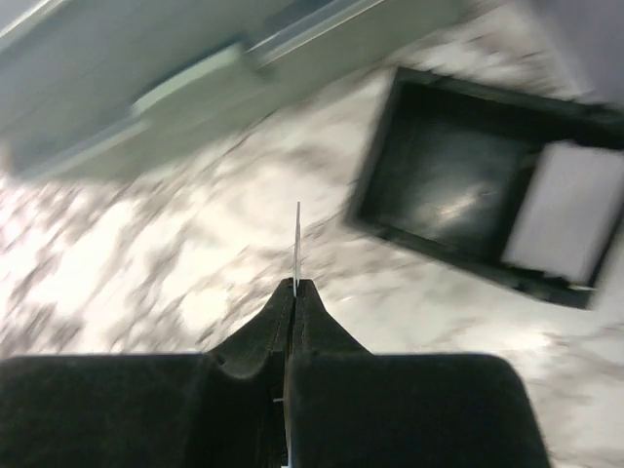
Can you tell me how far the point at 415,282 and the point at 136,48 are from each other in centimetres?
28.1

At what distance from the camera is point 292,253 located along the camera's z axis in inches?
14.70

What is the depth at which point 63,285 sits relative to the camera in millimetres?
479

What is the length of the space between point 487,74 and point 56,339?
57.2 centimetres

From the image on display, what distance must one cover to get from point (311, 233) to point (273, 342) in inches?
11.14

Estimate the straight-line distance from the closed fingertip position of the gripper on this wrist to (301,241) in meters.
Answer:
0.22

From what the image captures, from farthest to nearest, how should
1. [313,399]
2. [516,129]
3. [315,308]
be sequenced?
[516,129] > [315,308] > [313,399]

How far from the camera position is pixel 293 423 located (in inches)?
1.21

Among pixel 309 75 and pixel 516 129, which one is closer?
pixel 516 129

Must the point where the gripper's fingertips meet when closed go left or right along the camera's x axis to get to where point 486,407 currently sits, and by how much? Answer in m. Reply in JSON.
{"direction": "right", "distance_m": 0.019}

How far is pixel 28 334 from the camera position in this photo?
0.50m

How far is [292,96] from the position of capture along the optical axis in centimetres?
35.2

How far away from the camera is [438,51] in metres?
0.33

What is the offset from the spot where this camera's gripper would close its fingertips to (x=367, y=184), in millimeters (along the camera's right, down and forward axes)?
(45, -58, 138)

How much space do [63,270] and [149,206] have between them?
0.523ft

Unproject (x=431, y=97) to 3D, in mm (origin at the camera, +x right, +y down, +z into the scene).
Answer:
(84, -101, 274)

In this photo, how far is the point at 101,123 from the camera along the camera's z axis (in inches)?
12.47

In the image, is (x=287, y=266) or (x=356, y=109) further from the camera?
(x=287, y=266)

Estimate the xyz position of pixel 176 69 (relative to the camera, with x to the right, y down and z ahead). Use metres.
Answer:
(-0.102, -0.124, 0.281)

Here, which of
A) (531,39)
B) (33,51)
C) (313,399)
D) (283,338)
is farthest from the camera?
(531,39)

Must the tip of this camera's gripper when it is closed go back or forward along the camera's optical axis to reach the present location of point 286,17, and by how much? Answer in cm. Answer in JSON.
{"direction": "forward", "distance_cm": 10.0}

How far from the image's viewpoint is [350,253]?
1.162 feet

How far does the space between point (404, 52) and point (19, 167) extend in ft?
1.16

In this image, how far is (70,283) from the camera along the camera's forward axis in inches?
18.69

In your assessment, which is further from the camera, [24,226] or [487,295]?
[24,226]

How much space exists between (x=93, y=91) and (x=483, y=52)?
12.28 inches

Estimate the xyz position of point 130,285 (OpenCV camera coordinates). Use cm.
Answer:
(-21.5, 5.6, 44.3)
